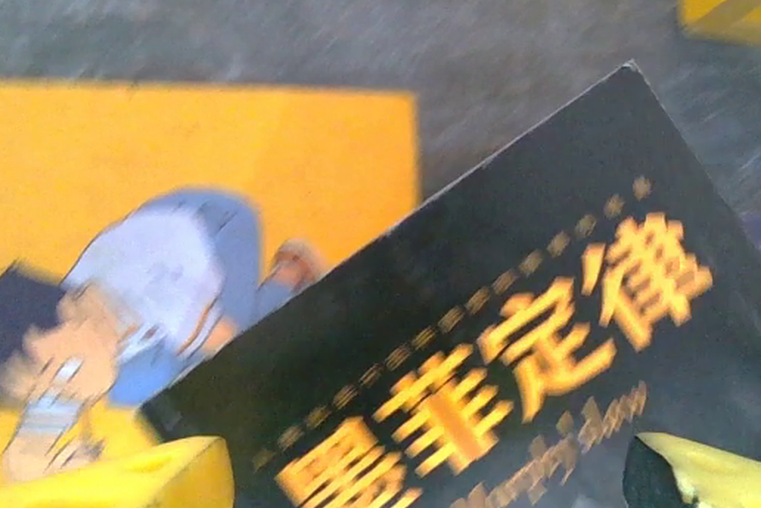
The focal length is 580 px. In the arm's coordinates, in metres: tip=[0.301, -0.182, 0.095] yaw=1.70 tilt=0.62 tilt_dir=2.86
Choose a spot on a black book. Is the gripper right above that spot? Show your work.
Black book: at (428, 420)
Going straight down, the gripper lands at: (367, 415)
Gap right in the picture ≈ 0.016 m
Gap up in the picture ≈ -0.002 m
Picture right, in the arm's axes = (cos(yaw), sin(yaw)) = (cos(1.70), sin(1.70)) = (-0.129, 0.992)
Picture up, in the arm's axes = (-sin(yaw), cos(yaw)) = (-0.992, -0.129)
Move = gap right × picture right + gap up × picture up = 0.016 × (-0.129, 0.992) + (-0.002) × (-0.992, -0.129) = (0.000, 0.016) m
Goal = tip + move = (0.301, -0.182) + (0.000, 0.016) = (0.301, -0.166) m
Length of the move = √(0.000² + 0.016²) = 0.016 m
Lined up (within 0.02 m)? 0.016 < 0.02, so yes
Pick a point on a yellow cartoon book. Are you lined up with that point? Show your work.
Yellow cartoon book: at (130, 223)
Going straight down, the gripper lands at: (367, 415)
Gap right in the picture ≈ -0.059 m
Gap up in the picture ≈ 0.049 m
Picture right, in the arm's axes = (cos(yaw), sin(yaw)) = (cos(1.70), sin(1.70)) = (-0.129, 0.992)
Picture up, in the arm's axes = (-sin(yaw), cos(yaw)) = (-0.992, -0.129)
Move = gap right × picture right + gap up × picture up = -0.059 × (-0.129, 0.992) + 0.049 × (-0.992, -0.129) = (-0.041, -0.065) m
Goal = tip + move = (0.301, -0.182) + (-0.041, -0.065) = (0.260, -0.247) m
Length of the move = √((-0.041)² + (-0.065)²) = 0.077 m
Lined up (within 0.02 m)? 0.077 ≥ 0.02, so no
